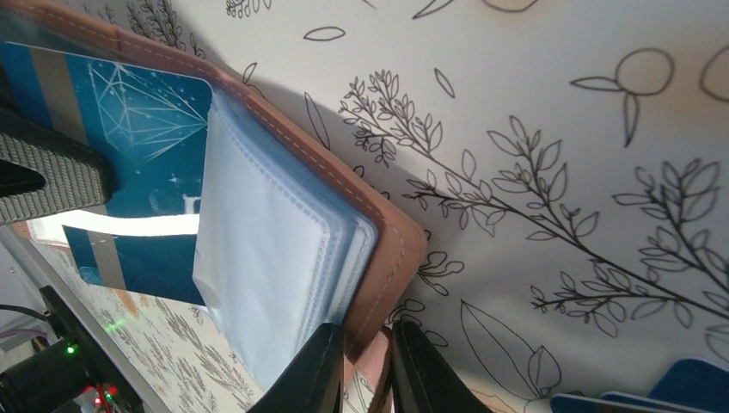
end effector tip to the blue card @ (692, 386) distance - 62mm.
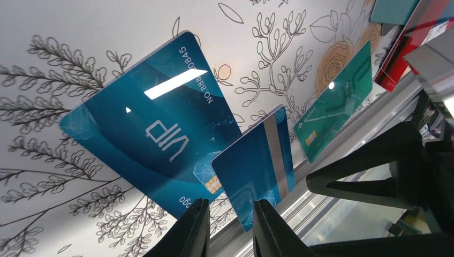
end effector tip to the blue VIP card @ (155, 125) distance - 47mm.
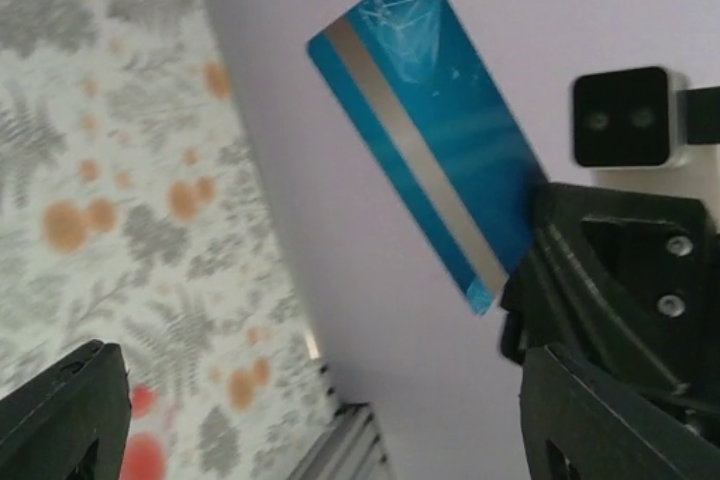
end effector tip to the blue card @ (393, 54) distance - 94mm.
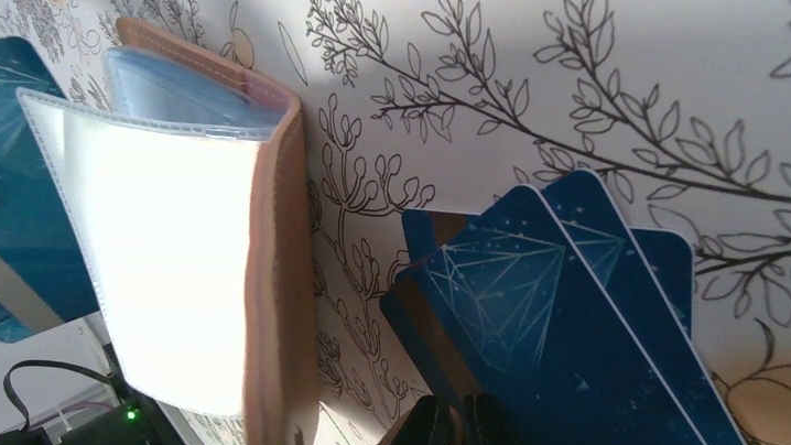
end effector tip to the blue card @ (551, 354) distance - 27mm.
